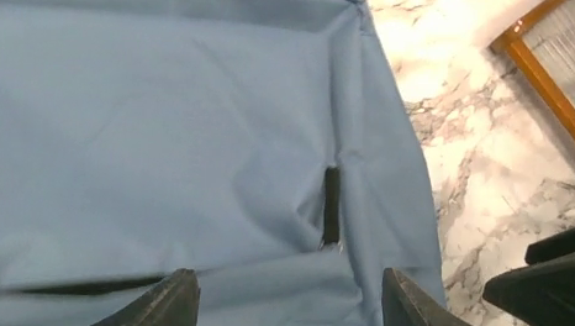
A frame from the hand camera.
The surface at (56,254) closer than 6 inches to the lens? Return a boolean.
False
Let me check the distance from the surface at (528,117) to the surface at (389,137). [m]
Somewhere around 0.192 meters.
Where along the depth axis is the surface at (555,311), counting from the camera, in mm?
Approximately 273 millimeters.
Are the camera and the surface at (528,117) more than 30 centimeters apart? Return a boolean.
True
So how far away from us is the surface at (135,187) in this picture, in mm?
The surface at (135,187) sits about 286 millimeters away.
